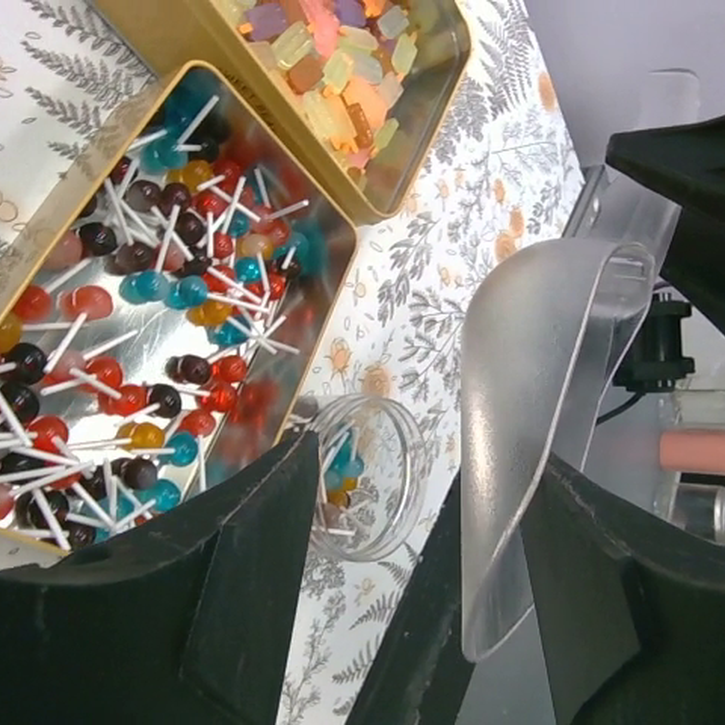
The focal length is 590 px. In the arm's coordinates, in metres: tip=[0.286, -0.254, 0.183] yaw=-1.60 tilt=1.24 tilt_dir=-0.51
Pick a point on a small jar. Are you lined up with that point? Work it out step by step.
Small jar: pixel (372, 441)
Where the gripper would land if lowered vertically: (106, 436)
Error right in the picture: about 0.176 m
Error up in the picture: about -0.003 m
Picture right, in the arm's axes = (cos(yaw), sin(yaw)) = (cos(-1.60), sin(-1.60)) = (-0.029, -1.000)
Picture up, in the arm's axes = (-sin(yaw), cos(yaw)) = (1.000, -0.029)
Move = error right * picture right + error up * picture up = 0.176 * (-0.029, -1.000) + (-0.003) * (1.000, -0.029) = (-0.008, -0.176) m
Goal = tip + move = (0.286, -0.254) + (-0.008, -0.176) = (0.278, -0.430) m
Distance to move = sqrt((-0.008)^2 + (-0.176)^2) = 0.176 m
Lined up (within 0.02 m)? 0.176 >= 0.02, so no
